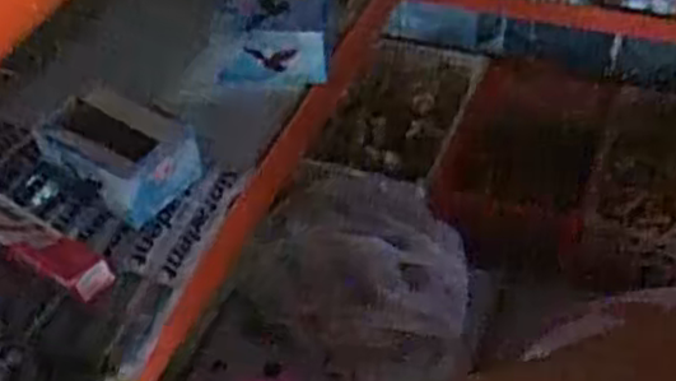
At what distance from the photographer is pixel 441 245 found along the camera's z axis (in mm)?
1450

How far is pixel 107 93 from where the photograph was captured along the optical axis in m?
0.795

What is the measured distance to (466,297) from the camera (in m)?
1.387

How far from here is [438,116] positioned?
72.06 inches

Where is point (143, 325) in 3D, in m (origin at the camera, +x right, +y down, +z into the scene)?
(-0.134, 0.092, 0.584)

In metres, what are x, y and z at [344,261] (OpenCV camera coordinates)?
(0.010, 0.117, 1.409)

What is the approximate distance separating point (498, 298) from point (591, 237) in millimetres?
213

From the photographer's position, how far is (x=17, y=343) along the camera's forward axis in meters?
0.536

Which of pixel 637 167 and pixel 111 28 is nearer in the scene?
pixel 111 28

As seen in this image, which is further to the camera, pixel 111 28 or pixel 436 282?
pixel 436 282

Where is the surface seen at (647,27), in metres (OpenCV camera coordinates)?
(0.409, -0.214, 1.186)

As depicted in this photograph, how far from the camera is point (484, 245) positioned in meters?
1.468

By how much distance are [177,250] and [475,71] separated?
4.299 feet

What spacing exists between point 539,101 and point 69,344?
1319mm

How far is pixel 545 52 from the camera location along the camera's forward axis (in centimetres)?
187.6

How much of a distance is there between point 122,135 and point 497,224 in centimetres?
93.3

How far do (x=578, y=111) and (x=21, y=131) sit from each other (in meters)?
1.179

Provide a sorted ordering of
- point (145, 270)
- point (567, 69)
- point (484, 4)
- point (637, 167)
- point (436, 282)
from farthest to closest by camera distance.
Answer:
1. point (567, 69)
2. point (637, 167)
3. point (436, 282)
4. point (484, 4)
5. point (145, 270)

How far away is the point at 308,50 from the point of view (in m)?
0.776

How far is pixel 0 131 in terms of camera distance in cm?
77.2

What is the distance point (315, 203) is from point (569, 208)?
0.438 meters

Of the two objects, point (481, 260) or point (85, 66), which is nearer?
point (85, 66)

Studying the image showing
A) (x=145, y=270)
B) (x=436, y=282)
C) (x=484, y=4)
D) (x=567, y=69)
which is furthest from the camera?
(x=567, y=69)
